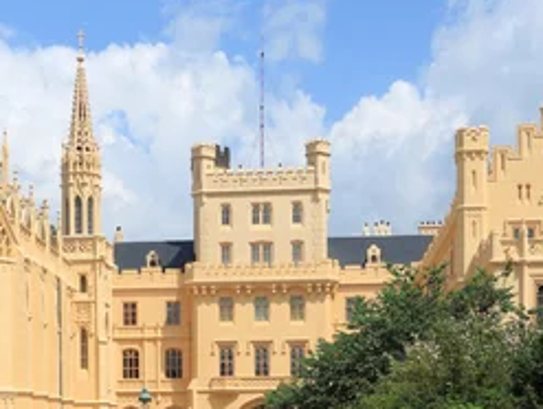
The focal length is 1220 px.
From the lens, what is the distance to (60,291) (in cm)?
7170

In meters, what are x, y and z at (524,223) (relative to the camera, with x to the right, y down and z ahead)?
(12.54, 0.97, 62.00)

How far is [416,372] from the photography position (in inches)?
909

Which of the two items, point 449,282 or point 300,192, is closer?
point 449,282

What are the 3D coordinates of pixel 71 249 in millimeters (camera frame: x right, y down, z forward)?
(-12865, 2886, 77581)

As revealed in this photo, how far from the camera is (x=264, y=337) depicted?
7690 centimetres

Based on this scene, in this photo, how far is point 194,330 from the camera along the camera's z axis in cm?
7815

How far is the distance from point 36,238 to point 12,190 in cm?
408

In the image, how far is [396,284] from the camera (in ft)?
127

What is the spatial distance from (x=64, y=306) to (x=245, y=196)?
14.4 meters

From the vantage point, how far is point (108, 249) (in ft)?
259

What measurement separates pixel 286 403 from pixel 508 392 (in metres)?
16.7

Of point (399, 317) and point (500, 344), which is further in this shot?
point (399, 317)

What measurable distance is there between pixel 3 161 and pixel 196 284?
58.9 ft

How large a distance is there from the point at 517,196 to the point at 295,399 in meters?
28.4

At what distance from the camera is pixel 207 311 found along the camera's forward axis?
77303 mm

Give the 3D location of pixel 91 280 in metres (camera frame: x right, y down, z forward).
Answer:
(-11.41, 4.80, 76.40)

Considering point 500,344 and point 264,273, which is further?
point 264,273

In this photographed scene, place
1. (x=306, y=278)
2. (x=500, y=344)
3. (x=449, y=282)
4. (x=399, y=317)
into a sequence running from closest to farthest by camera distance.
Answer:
(x=500, y=344) → (x=399, y=317) → (x=449, y=282) → (x=306, y=278)

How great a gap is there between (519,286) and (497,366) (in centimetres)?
3610

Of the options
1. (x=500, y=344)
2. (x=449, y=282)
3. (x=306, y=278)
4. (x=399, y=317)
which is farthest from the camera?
(x=306, y=278)

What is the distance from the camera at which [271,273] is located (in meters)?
77.0

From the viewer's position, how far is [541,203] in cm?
6242
